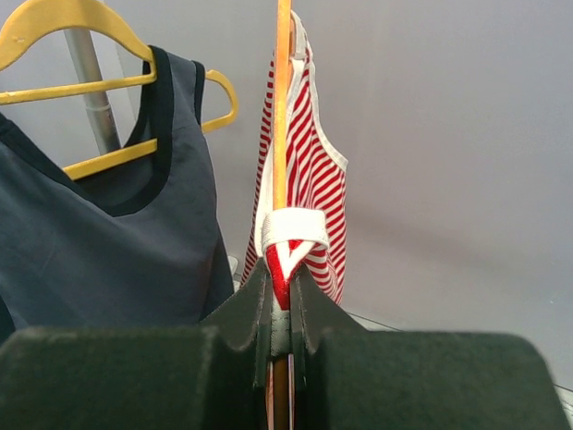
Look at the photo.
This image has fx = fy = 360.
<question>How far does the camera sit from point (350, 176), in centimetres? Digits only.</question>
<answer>50.0</answer>
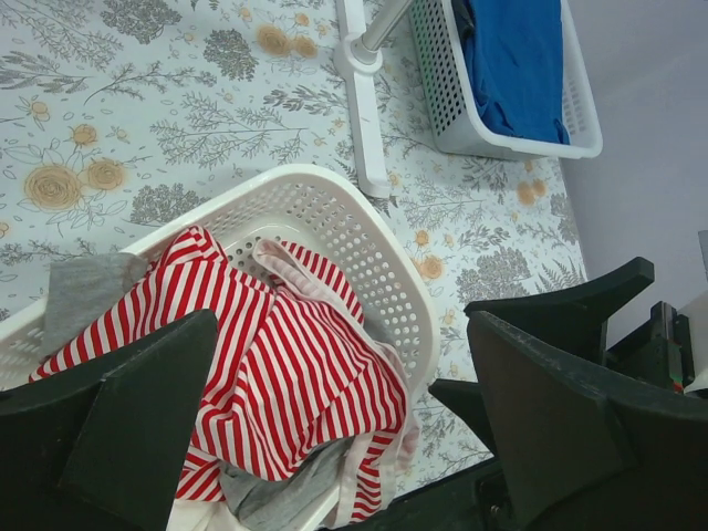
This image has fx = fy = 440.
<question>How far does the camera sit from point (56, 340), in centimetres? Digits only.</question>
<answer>27.6</answer>
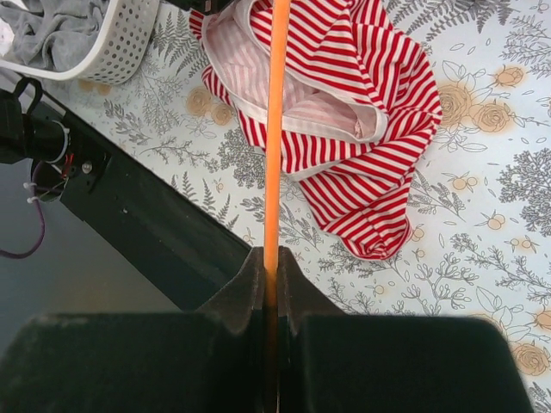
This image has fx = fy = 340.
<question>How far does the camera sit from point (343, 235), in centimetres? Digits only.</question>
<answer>34.9</answer>
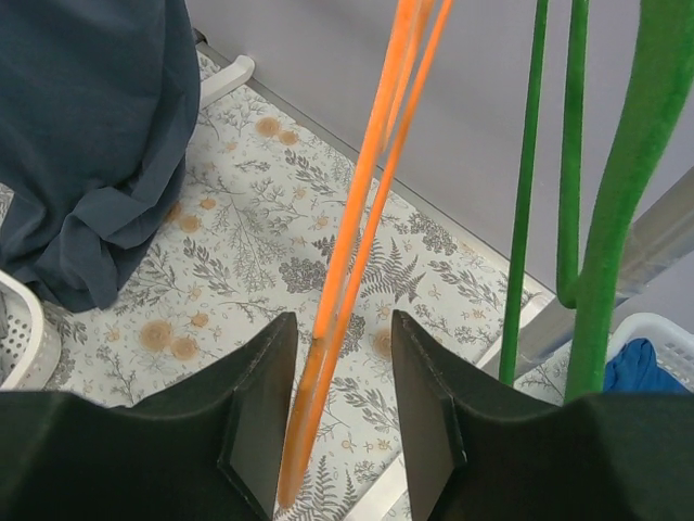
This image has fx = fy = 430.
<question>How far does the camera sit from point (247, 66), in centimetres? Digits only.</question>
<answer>69.5</answer>
